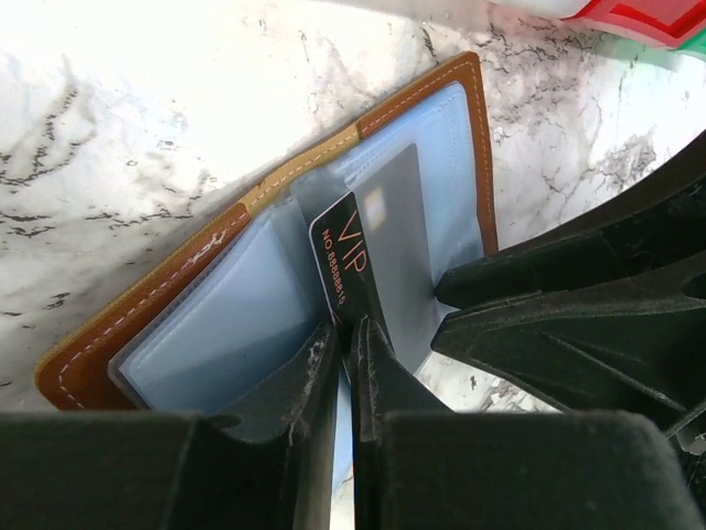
nearer the camera, the point at [318, 247] or the point at [75, 66]:
point at [75, 66]
camera-to-point at [97, 404] distance (centimeters):
10.7
d(the point at [128, 460], the point at [237, 138]) (centimeters):
10.1
distance the point at [393, 322] to the point at [318, 247] (centimeters):
5.2
distant one of the point at [237, 138], the point at [592, 201]:
point at [592, 201]
point-to-point distance the point at [75, 66]–the point at [97, 404] (centimeters):
7.0
farthest of the point at [393, 322] and the point at [128, 460]:
point at [393, 322]
